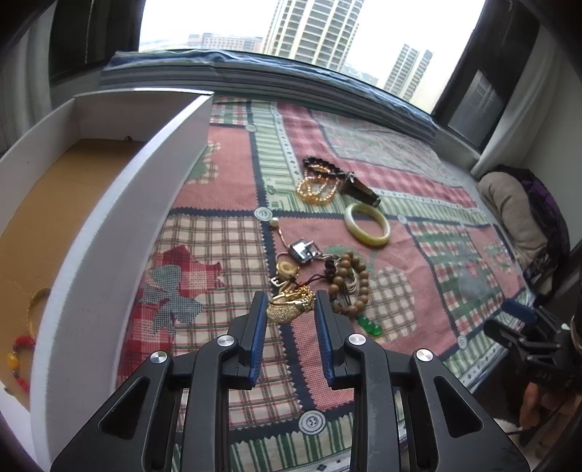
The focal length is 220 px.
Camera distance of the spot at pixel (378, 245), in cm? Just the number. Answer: 30.1
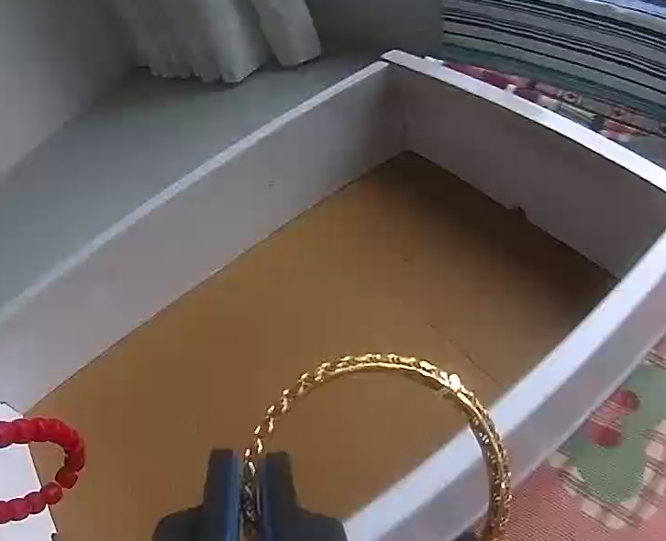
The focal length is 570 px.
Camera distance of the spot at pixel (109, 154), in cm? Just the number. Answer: 75.4
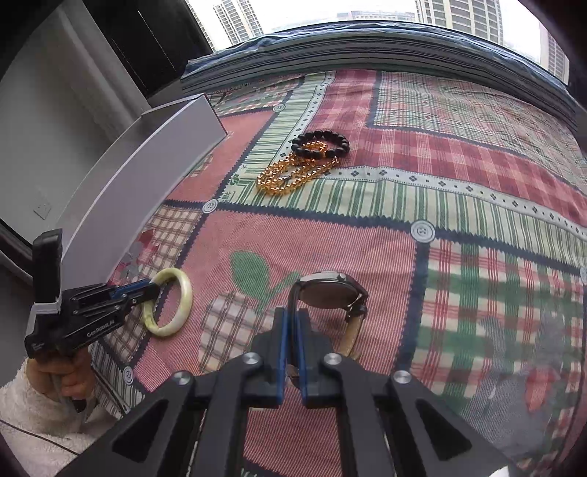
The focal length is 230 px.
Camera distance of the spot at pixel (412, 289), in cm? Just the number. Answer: 15.7
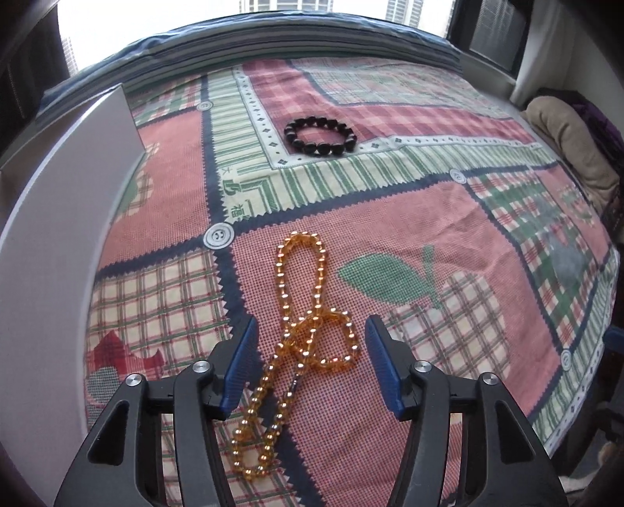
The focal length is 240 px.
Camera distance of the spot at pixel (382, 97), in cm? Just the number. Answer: 30.9
